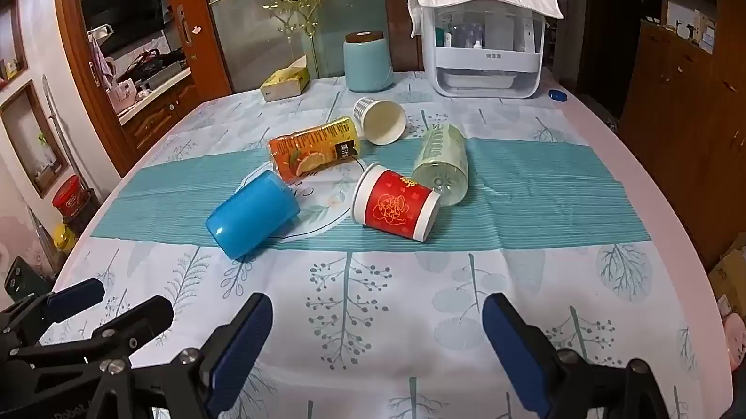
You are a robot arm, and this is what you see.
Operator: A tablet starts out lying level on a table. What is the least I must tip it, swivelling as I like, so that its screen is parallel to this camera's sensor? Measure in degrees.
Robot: 46
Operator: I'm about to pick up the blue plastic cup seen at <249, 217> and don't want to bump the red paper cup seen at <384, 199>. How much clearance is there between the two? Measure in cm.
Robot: 6.6
